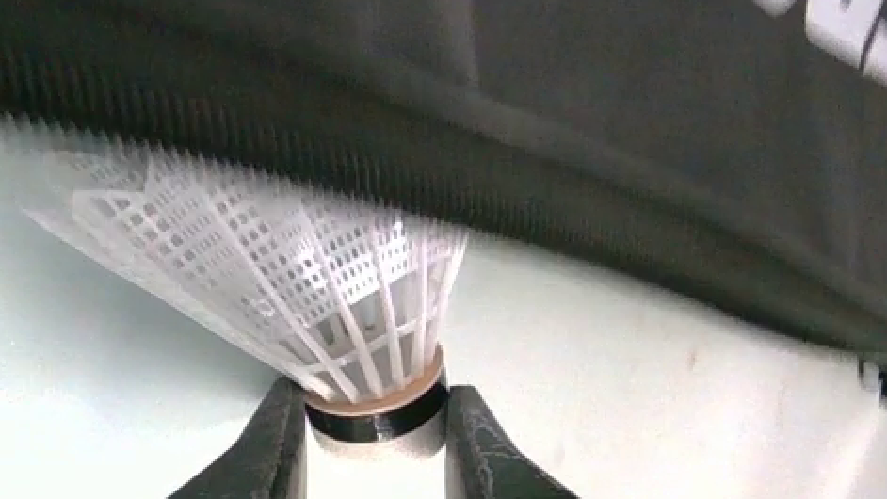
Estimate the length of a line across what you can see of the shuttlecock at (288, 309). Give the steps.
Actual size ≈ 5.4 cm
Endpoints: (85, 253), (441, 351)
Size in pixels = √((441 − 85)² + (351 − 253)²) = 369 px
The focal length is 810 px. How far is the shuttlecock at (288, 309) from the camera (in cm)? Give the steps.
Distance = focal length × actual size ÷ size in pixels = 810 × 5.4 ÷ 369 = 11.9 cm
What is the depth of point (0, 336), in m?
0.117
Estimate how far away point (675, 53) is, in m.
0.161
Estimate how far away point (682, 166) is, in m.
0.170
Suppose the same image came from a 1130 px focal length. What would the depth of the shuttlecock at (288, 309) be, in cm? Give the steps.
Distance = focal length × actual size ÷ size in pixels = 1130 × 5.4 ÷ 369 = 16.5 cm
